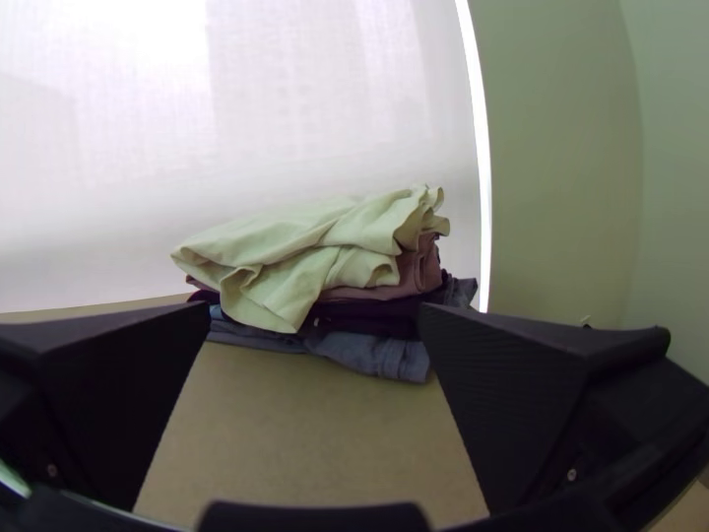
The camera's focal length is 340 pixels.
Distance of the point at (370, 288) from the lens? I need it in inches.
The point at (370, 288) sits about 12.4 in away.
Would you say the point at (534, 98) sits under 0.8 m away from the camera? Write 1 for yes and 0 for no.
1
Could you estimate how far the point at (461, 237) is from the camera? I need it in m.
Its depth is about 0.743 m.
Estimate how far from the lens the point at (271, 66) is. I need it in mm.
That's 511 mm.
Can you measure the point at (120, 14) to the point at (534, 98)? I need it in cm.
approx 80.7 cm
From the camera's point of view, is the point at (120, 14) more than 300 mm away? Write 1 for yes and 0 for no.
1
